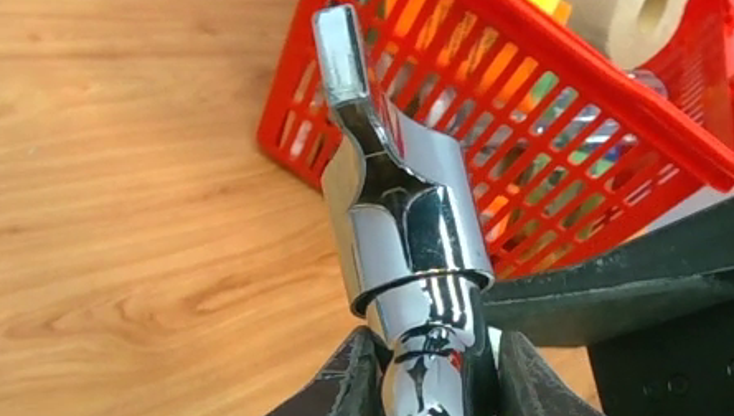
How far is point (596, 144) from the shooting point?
45.7 centimetres

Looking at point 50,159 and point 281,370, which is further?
point 50,159

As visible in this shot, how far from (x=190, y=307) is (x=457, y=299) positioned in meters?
0.363

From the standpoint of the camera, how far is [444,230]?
0.128 m

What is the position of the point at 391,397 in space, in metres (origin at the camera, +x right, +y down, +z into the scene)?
(0.004, 0.033, 0.121)

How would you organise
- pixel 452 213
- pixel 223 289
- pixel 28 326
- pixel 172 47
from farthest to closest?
pixel 172 47, pixel 223 289, pixel 28 326, pixel 452 213

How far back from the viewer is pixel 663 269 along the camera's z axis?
0.513ft

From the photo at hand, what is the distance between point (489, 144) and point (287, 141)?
0.525 feet

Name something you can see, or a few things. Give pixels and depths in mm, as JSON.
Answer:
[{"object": "chrome faucet", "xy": [411, 228], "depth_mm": 127}]

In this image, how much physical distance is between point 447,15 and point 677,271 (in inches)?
12.31

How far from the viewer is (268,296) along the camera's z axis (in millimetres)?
495

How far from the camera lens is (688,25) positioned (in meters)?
0.710

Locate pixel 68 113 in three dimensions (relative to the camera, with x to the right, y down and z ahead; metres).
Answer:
(-0.205, -0.065, 0.523)

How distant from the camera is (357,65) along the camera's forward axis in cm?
11.8

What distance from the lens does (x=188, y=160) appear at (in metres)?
0.546

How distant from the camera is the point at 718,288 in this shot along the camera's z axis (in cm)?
15.8

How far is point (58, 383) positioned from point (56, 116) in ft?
0.672

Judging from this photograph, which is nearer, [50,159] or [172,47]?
[50,159]
